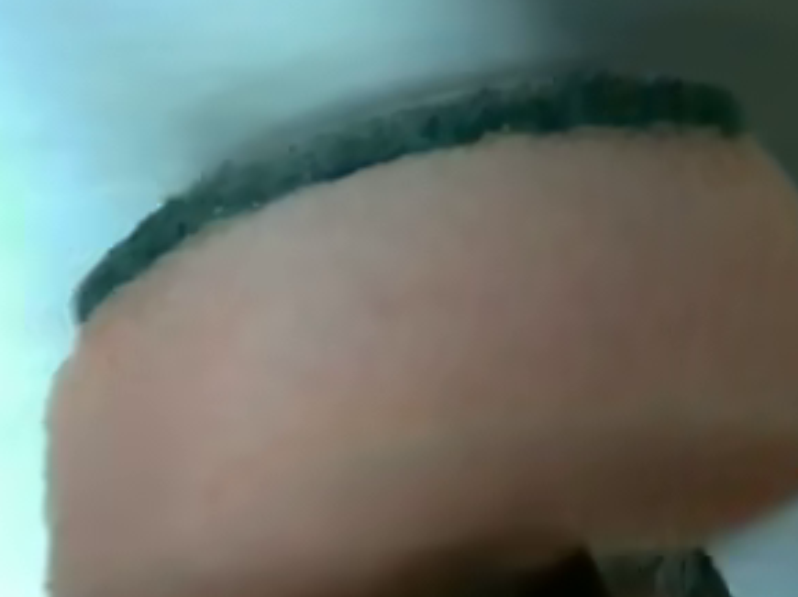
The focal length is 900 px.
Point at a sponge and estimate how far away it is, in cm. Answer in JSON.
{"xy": [474, 353], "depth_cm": 7.9}
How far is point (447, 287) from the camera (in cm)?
8.0
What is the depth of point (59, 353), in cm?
8.8
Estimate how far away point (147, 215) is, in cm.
8.6
